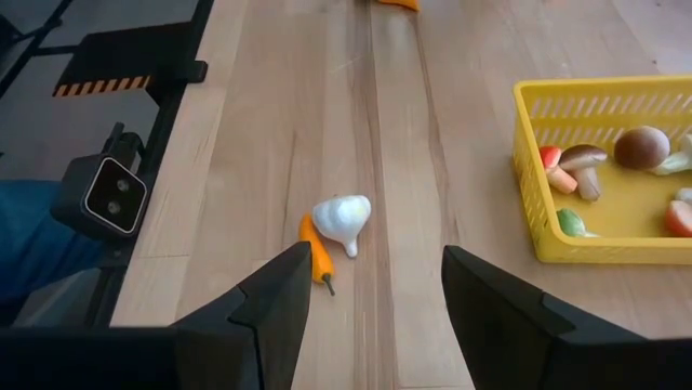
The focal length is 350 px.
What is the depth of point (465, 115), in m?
0.287
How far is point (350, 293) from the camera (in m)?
0.223
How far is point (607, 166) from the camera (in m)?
0.246
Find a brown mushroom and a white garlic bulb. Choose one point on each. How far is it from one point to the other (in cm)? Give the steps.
Brown mushroom: at (640, 146), depth ≈ 22.4 cm
White garlic bulb: at (341, 220), depth ≈ 21.5 cm
Difference across the image ≈ 19.8 cm
Depth difference = 22.4 - 21.5 = 0.9 cm
Straight-line distance = √(difference across the image² + depth difference²) = √(19.8² + 0.9²) = 19.8 cm
